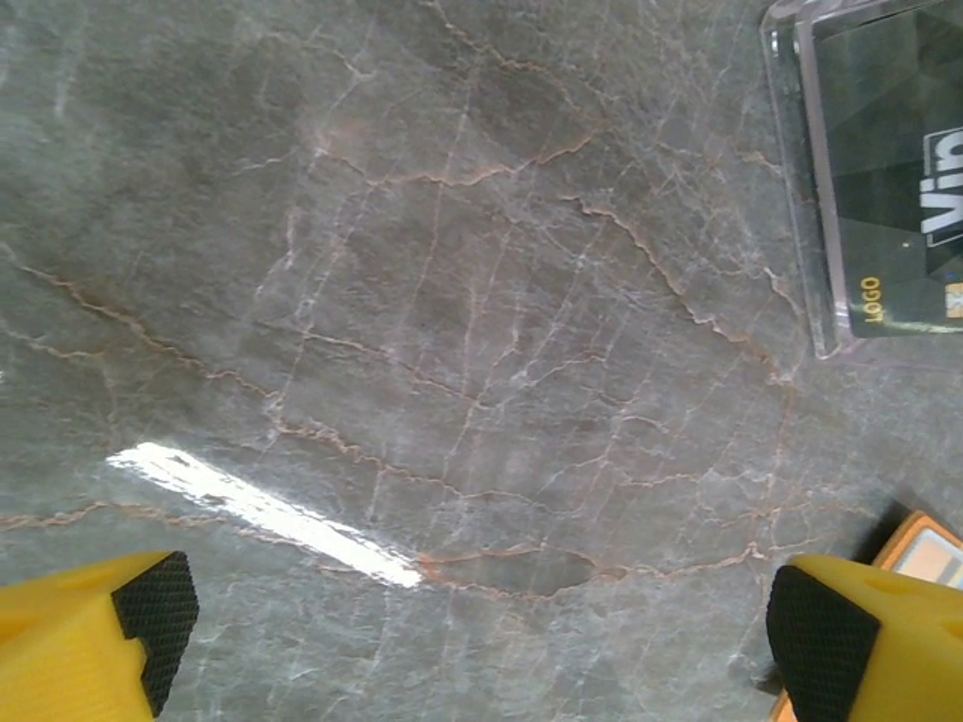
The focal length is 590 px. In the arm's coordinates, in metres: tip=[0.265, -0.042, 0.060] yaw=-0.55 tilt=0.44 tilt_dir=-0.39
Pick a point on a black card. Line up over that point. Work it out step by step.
Black card: at (903, 151)
Going straight down, the gripper lands at: (388, 436)
Gap right in the image: about 0.126 m
Gap up in the image: about 0.060 m
Image right, in the arm's axes = (cos(yaw), sin(yaw)) = (cos(-0.55), sin(-0.55)) = (0.853, -0.523)
Image up, in the arm's axes = (-sin(yaw), cos(yaw)) = (0.523, 0.853)
Move = gap right * image right + gap up * image up = 0.126 * (0.853, -0.523) + 0.060 * (0.523, 0.853) = (0.139, -0.015) m
Goal = tip + move = (0.265, -0.042) + (0.139, -0.015) = (0.404, -0.057) m
Distance to move = sqrt(0.139^2 + (-0.015)^2) = 0.140 m
Lined up before moving (within 0.02 m)? 0.140 >= 0.02, so no
